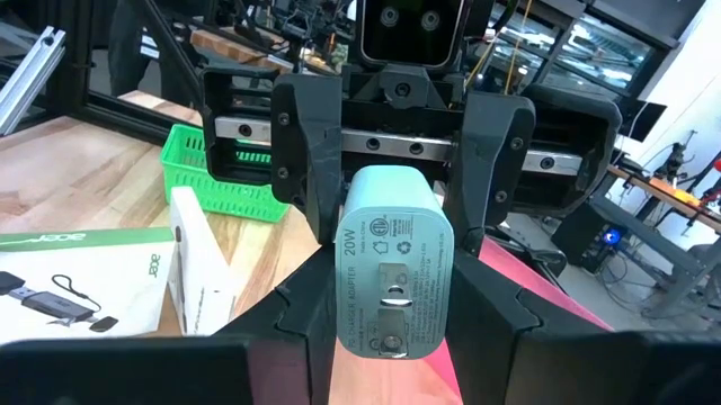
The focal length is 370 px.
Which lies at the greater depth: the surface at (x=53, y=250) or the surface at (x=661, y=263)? The surface at (x=661, y=263)
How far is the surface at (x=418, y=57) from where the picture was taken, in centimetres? About 17.2 cm
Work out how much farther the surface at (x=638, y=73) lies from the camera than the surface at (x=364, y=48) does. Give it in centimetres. About 431.0 cm
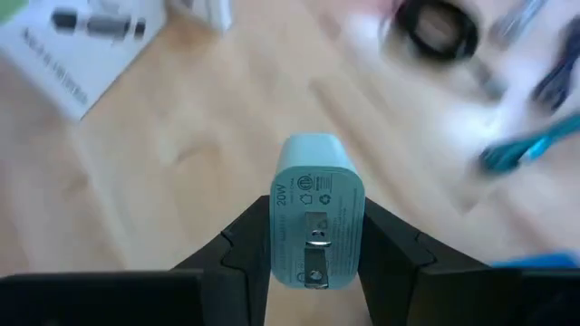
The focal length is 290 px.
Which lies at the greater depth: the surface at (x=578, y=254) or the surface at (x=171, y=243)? The surface at (x=578, y=254)
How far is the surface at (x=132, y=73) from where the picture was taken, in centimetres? About 23.6 cm
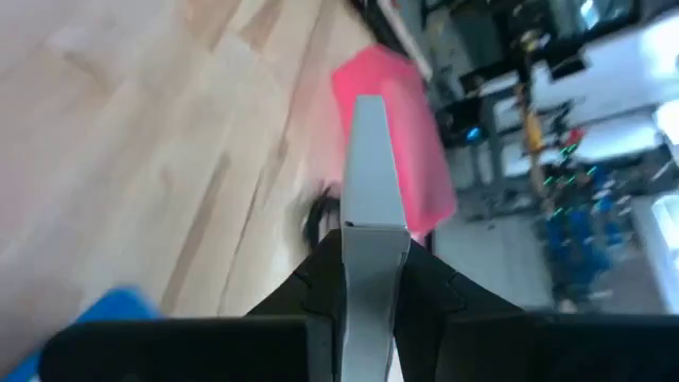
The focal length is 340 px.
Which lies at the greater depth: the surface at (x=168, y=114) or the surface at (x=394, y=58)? The surface at (x=394, y=58)
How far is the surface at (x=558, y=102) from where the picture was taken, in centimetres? About 384.2 cm
